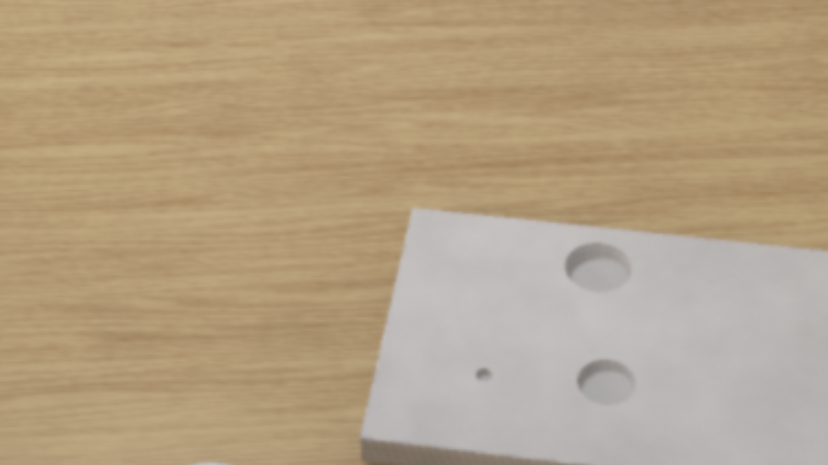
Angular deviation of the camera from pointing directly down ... 44 deg
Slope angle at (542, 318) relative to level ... 0 deg
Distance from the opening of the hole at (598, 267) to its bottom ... 0.009 meters
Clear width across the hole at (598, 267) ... 0.028 meters
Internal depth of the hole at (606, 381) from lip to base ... 0.006 meters
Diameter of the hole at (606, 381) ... 0.023 meters
